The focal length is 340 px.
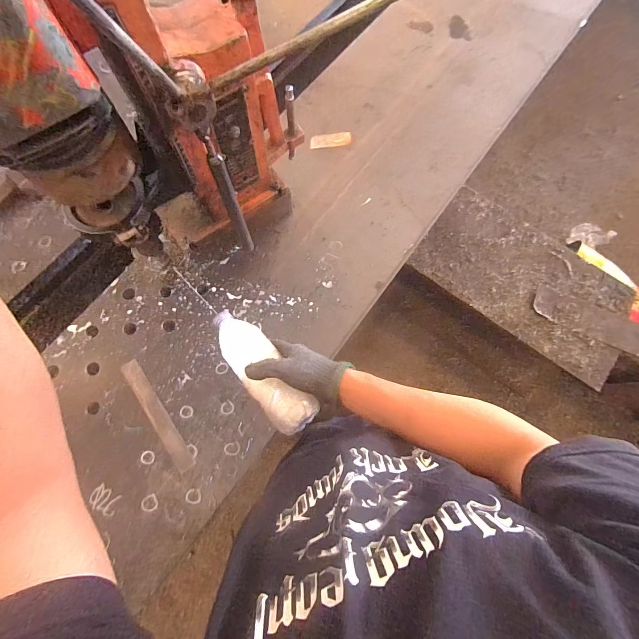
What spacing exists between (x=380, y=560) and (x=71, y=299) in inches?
46.81

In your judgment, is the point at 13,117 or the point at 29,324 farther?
the point at 29,324

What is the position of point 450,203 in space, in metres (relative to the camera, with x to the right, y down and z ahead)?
(0.473, -0.418, 1.219)

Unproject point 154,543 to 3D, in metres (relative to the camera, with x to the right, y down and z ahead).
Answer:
(-0.280, 0.380, 0.574)

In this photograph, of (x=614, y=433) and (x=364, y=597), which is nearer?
(x=364, y=597)

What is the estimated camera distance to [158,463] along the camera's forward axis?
0.607m

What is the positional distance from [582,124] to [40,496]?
2.546 meters

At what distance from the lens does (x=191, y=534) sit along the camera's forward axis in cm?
57.6

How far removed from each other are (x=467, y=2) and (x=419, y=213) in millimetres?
686

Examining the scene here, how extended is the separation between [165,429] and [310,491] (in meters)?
0.370

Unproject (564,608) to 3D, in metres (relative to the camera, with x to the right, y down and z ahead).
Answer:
(0.120, 0.141, 0.165)

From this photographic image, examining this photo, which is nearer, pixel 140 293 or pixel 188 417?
pixel 188 417

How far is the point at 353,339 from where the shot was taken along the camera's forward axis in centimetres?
143.6

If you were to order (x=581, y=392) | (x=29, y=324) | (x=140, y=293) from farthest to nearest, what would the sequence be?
(x=581, y=392) > (x=29, y=324) > (x=140, y=293)

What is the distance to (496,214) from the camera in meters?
1.219

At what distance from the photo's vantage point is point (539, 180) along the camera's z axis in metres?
1.696

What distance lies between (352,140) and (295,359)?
0.590 meters

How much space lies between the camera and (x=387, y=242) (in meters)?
0.735

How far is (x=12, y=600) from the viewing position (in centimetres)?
17.8

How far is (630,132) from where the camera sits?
1816 mm

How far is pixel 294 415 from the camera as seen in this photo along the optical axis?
47.3 cm

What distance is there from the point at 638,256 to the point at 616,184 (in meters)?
0.394

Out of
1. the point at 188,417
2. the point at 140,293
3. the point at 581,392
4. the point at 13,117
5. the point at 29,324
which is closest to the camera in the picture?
the point at 13,117
